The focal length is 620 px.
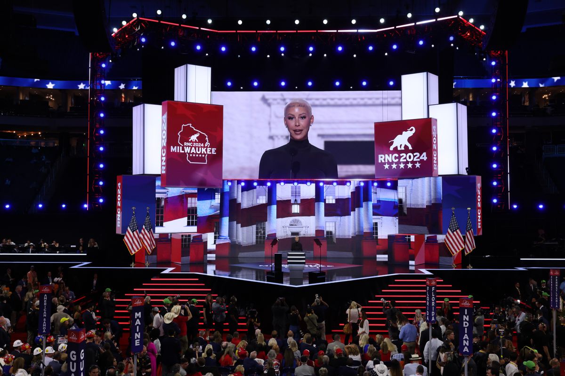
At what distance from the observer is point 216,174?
25812 mm

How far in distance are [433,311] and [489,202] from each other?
18.7m

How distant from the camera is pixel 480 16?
35.2m

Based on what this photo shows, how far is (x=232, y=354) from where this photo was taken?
39.7ft

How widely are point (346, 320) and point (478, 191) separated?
375 inches

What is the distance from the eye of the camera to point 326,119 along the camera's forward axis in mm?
28219

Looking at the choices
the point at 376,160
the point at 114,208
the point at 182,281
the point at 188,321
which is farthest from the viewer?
the point at 114,208

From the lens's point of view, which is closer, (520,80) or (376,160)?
(376,160)

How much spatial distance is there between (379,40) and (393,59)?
219 centimetres

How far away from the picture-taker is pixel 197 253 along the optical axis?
86.8 ft

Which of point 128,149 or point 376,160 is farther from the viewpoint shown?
point 128,149

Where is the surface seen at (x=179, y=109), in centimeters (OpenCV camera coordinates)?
(-416, -318, 2495)

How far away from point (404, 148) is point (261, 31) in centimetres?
774

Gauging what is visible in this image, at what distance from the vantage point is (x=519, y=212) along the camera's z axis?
30859 millimetres

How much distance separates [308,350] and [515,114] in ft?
100

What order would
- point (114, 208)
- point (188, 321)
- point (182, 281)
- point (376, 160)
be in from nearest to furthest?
point (188, 321), point (182, 281), point (376, 160), point (114, 208)

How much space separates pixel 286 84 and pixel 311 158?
360 centimetres

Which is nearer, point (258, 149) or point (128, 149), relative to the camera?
point (258, 149)

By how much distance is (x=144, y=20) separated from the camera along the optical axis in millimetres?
25328

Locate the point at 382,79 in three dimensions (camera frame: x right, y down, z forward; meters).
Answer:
(4.55, -4.95, 28.16)

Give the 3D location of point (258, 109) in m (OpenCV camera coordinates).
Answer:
(-1.11, -3.60, 28.31)

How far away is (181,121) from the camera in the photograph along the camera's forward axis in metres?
25.0

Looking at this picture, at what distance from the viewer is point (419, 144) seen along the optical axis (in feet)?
83.9
